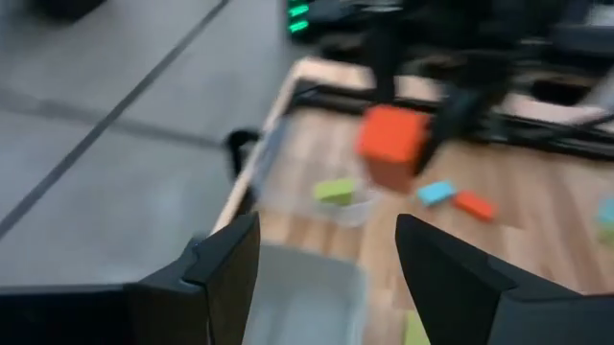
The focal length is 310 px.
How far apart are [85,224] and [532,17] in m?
1.723

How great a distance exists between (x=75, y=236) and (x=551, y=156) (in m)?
1.735

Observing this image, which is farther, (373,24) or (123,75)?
(123,75)

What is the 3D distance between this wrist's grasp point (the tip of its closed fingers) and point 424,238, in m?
0.032

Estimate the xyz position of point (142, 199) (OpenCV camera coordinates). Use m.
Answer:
(-0.818, 0.119, 1.516)

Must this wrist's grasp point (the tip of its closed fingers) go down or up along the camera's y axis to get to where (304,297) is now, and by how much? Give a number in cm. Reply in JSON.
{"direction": "down", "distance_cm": 14.5}

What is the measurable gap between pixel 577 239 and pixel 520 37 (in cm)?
45.5

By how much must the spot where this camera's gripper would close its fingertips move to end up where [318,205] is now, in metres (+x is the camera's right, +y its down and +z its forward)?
(0.004, 0.030, 0.397)

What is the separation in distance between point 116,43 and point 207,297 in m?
3.058

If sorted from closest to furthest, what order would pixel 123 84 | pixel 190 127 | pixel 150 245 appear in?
pixel 150 245 → pixel 190 127 → pixel 123 84

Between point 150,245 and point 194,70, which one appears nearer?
point 150,245

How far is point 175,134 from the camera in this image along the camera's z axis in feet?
5.986

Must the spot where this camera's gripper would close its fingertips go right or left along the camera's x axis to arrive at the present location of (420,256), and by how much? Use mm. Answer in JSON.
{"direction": "right", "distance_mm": 21}

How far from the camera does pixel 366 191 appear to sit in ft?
1.750

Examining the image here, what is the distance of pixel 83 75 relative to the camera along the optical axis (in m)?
2.186

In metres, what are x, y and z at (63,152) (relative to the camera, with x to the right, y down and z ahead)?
(-1.361, -0.126, 1.706)

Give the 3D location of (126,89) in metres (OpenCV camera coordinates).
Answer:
(-1.243, -0.585, 2.094)

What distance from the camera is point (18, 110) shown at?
191.5 centimetres

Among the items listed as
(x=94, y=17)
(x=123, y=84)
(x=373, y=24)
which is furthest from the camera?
(x=94, y=17)

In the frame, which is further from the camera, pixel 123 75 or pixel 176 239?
pixel 123 75

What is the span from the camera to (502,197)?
0.539 metres

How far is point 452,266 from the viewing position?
7.2cm

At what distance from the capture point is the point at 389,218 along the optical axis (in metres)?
0.509

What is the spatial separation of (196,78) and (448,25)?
227.9 cm

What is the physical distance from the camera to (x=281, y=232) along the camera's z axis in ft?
1.574

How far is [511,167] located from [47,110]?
245.6 cm

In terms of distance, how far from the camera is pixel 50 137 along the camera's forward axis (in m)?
1.778
